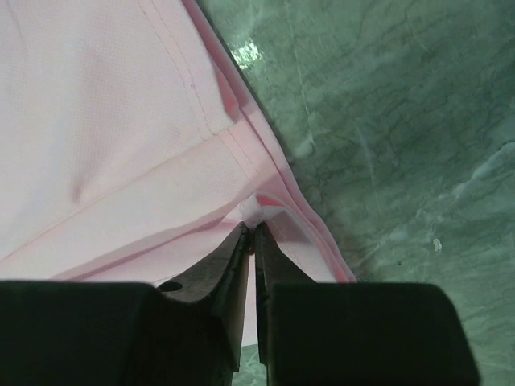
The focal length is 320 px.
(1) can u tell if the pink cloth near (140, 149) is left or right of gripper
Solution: left
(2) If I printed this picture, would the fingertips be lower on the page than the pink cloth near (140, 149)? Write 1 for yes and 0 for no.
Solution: 1
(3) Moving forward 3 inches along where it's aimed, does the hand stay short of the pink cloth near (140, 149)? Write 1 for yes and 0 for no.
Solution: 0
